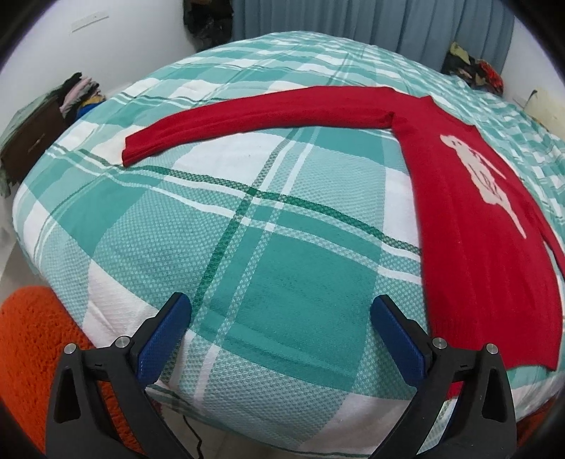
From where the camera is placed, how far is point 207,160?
0.16m

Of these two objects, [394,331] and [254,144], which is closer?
[394,331]

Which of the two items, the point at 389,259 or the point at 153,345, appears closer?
the point at 153,345

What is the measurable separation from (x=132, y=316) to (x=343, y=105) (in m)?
0.29

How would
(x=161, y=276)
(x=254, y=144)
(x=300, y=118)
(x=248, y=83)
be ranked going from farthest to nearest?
(x=248, y=83) → (x=300, y=118) → (x=254, y=144) → (x=161, y=276)

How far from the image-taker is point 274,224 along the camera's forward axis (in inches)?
4.98

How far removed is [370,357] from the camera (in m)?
0.09

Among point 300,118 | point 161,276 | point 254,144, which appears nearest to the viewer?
point 161,276

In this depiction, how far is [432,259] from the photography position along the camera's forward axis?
115 mm

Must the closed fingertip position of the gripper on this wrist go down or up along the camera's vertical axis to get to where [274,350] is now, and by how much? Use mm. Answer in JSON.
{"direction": "down", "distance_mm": 19}

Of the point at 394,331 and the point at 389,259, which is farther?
the point at 389,259

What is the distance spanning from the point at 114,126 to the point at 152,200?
0.23 metres

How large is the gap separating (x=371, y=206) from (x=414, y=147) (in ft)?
0.39

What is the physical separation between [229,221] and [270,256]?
1.32 inches

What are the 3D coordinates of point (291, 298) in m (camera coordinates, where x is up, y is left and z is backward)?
(-0.032, -0.006, -0.103)

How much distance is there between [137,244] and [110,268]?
0.02m

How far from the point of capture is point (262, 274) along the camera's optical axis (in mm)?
109

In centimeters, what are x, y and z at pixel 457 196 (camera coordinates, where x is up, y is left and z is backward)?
(3.5, -16.4, -15.1)

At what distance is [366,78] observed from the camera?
0.35 metres

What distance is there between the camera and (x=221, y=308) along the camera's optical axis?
0.10 meters

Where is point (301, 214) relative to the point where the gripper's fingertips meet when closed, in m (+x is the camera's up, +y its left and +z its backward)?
(0.047, -0.013, -0.001)

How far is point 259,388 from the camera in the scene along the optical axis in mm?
84

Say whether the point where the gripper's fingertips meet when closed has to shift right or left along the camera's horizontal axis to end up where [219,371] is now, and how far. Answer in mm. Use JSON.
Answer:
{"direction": "left", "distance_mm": 29}

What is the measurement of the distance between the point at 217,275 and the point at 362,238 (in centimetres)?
8.5

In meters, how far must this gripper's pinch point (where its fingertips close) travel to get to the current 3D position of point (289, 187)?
0.07

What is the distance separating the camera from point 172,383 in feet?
0.27

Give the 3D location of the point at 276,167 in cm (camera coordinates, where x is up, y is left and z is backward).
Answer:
(4.9, 0.3, -15.7)
